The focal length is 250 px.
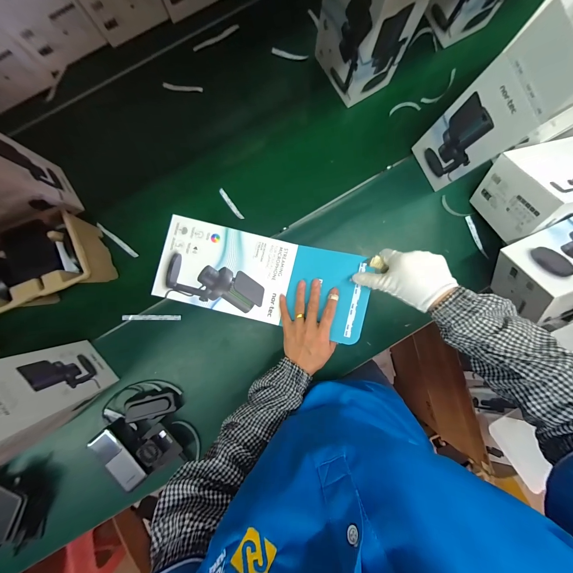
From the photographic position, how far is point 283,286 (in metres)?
0.439

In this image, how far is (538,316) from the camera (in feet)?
1.471

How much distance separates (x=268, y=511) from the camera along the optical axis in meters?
0.200

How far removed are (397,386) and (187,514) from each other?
1072mm

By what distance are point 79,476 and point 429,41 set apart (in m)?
1.309

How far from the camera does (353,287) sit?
402mm

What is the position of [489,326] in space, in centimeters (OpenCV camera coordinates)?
(24.8, 4.9, 29.9)

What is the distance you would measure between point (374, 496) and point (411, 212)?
1.821ft

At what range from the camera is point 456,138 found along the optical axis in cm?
45.6

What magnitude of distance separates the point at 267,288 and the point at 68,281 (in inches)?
15.23

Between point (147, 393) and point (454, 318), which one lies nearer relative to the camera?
point (454, 318)

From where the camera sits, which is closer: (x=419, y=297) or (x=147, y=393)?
(x=419, y=297)

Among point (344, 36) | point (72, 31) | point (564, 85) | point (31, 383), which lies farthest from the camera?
point (72, 31)

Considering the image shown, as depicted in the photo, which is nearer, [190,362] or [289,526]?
[289,526]

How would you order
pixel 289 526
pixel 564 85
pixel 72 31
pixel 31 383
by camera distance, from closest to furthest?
1. pixel 289 526
2. pixel 564 85
3. pixel 31 383
4. pixel 72 31

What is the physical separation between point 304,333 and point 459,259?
0.439 m

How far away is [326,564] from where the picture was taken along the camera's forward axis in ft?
0.540

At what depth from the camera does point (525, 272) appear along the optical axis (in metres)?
0.423

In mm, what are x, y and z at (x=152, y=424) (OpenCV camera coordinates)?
(-290, 299, 533)

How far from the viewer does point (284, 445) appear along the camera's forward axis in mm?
276

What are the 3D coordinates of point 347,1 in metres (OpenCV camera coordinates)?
(0.109, -0.509, 0.439)

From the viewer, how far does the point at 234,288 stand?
1.444 ft

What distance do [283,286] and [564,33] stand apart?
458 millimetres
